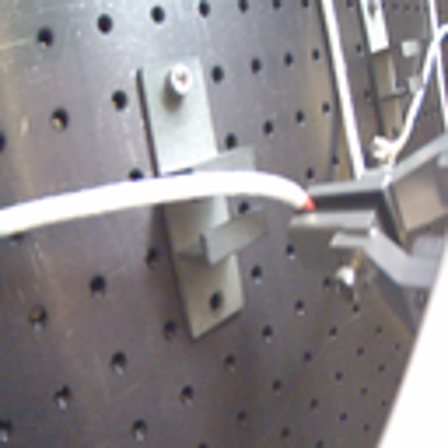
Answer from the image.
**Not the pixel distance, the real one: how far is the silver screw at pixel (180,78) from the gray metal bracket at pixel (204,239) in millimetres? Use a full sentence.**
The estimated distance from the gray metal bracket at pixel (204,239) to the silver screw at pixel (180,78) is 53 millimeters.

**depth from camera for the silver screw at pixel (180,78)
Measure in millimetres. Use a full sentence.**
Looking through the camera, the silver screw at pixel (180,78) is about 145 millimeters away.

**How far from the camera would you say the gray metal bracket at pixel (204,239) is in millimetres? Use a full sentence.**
The camera's distance to the gray metal bracket at pixel (204,239) comes out to 128 millimeters.

